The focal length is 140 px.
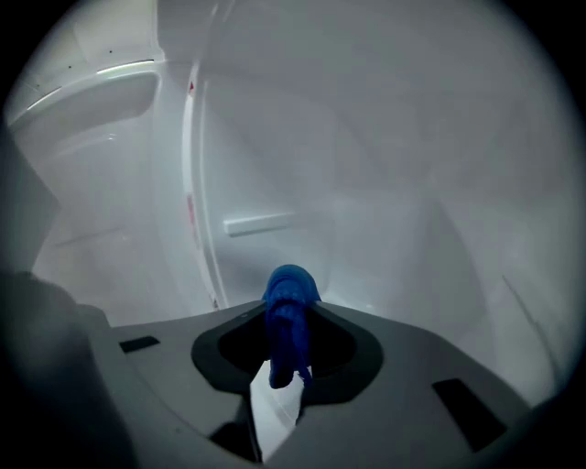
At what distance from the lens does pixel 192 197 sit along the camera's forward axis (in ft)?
0.341

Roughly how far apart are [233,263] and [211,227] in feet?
0.140

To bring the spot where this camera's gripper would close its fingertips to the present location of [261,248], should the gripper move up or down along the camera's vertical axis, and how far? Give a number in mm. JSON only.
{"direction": "up", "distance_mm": 34}

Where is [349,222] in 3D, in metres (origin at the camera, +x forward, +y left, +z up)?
(0.170, -0.072, 0.011)

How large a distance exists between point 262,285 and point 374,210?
0.517ft

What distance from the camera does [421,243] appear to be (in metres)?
0.107

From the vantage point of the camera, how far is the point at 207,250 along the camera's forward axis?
12.0 centimetres

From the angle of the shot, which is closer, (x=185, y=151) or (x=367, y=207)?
(x=185, y=151)

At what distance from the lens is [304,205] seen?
154mm

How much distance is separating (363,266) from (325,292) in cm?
7.8

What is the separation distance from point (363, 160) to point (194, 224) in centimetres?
18.8

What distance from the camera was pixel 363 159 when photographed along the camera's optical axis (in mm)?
137

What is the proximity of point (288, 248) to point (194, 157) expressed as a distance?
0.433ft

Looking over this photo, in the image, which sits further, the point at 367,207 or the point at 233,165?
the point at 367,207

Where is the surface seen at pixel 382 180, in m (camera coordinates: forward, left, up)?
(0.130, -0.096, 0.054)

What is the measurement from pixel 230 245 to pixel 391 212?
170mm

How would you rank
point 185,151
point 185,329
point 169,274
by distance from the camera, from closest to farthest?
point 185,329, point 185,151, point 169,274

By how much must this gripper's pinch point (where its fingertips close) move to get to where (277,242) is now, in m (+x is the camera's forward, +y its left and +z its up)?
(0.045, 0.010, 0.041)

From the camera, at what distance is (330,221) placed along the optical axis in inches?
7.02

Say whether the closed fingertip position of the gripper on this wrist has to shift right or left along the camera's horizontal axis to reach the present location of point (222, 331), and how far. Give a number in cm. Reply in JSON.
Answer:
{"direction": "left", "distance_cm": 2.8}

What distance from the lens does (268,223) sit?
140mm

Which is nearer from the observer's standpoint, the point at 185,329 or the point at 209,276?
the point at 185,329

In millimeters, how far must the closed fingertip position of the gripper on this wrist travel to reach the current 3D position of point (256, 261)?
55

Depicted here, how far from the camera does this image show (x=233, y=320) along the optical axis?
67 mm

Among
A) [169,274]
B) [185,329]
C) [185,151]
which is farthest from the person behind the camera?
[169,274]

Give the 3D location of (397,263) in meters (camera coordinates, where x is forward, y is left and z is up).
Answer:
(0.128, -0.114, -0.035)

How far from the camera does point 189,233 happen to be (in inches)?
4.54
